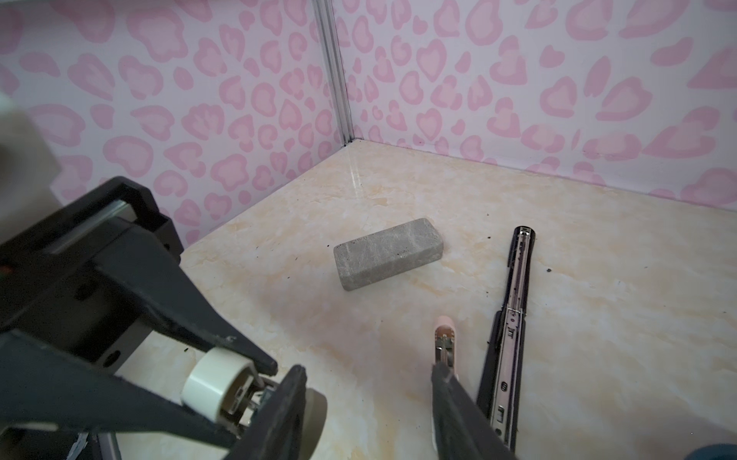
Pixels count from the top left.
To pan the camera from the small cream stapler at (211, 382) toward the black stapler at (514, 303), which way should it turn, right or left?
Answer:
right
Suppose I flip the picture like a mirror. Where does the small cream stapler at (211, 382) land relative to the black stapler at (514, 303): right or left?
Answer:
right
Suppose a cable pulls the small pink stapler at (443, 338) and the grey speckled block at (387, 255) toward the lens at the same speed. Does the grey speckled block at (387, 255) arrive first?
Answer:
no
